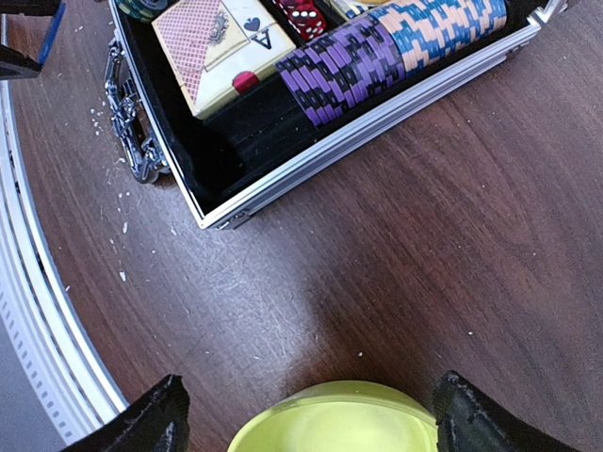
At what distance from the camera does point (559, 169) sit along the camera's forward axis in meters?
0.140

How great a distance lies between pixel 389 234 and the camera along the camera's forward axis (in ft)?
0.522

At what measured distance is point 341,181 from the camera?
165 mm

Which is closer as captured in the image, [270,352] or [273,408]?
[273,408]

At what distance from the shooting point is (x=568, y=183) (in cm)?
13.9

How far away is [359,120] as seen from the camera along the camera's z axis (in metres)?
0.131

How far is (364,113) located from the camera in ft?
0.445

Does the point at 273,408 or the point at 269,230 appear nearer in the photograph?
the point at 273,408

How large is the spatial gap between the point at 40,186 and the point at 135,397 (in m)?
0.198

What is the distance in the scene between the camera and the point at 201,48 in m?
0.156

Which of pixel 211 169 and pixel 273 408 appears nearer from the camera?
pixel 273 408

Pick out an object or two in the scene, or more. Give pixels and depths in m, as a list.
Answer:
- card deck (221, 48): 0.153 m

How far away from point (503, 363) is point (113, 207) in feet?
0.866

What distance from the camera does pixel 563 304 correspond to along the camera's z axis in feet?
0.449

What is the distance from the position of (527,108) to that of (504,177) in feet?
0.152

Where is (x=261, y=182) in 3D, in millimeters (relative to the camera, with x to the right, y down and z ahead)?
(-19, -18, 138)

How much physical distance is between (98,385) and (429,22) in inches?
12.62

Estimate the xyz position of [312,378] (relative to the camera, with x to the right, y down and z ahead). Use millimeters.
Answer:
(4, 86, 164)
